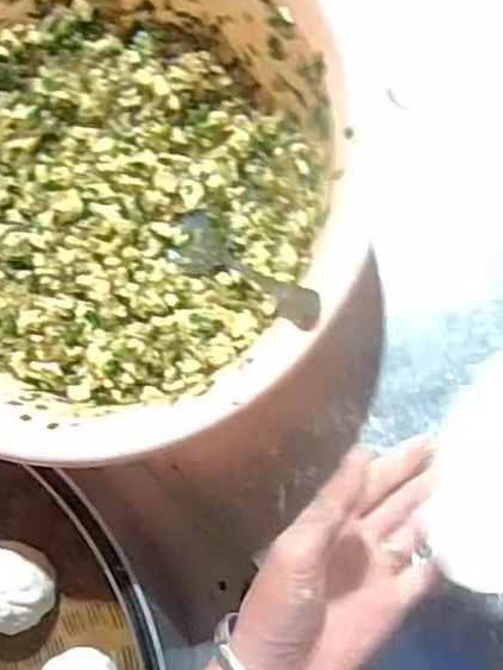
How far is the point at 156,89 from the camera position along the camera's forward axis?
0.546 meters

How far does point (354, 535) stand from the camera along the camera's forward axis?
1.194 feet

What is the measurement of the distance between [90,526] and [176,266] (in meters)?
0.192

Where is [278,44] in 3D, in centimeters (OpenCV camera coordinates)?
(1.7, -17.9, 50.2)

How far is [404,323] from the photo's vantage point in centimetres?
53.2

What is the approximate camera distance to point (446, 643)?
49.4 cm

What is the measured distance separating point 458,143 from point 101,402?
30.4 cm

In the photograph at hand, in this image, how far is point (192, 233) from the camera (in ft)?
1.803

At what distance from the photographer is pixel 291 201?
1.733 feet

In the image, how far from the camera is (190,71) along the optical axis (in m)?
0.547

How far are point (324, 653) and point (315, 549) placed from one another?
56 millimetres

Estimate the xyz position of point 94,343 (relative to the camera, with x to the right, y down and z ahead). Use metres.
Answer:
(-0.105, 0.008, 0.508)

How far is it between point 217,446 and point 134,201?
18.2 centimetres

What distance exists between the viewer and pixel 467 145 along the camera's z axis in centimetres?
54.4

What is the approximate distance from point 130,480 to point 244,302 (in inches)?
7.65

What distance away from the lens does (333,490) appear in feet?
1.044

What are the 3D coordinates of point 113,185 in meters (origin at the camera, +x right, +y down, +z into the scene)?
(-0.096, -0.101, 0.546)

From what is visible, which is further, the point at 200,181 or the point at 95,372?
the point at 200,181

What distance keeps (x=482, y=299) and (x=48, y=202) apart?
30.8 cm
